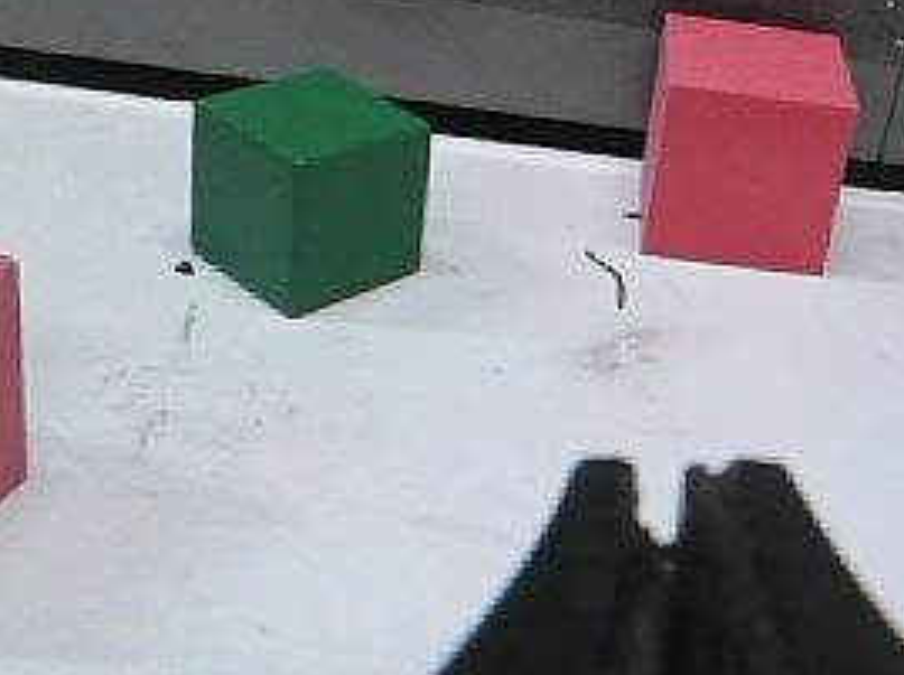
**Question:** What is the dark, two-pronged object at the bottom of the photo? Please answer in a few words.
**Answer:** The robot's gripper

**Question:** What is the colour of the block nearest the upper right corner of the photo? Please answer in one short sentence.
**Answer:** The block is pinkish red.

**Question:** Hey, how wide's the pink cube at column 747, row 139?
**Answer:** approx. 0.063 metres

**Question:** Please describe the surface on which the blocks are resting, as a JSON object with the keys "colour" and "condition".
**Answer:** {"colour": "white", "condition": "smudged, with dark marks"}

